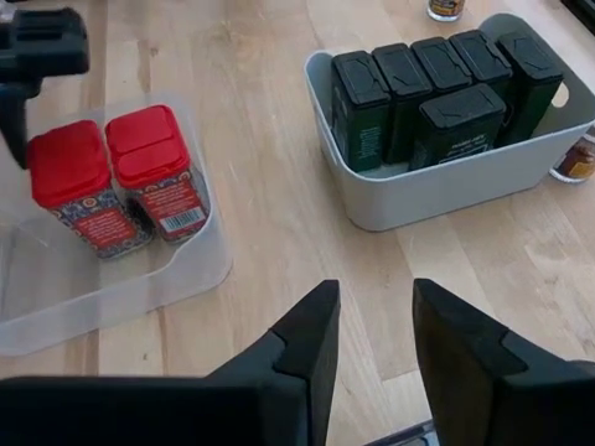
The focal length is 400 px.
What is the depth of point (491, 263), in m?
0.312
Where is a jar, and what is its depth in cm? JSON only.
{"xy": [589, 153], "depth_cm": 31.8}
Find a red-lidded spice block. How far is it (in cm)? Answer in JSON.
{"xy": [66, 153], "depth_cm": 26.4}
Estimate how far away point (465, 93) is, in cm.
28.6
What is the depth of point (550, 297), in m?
0.297
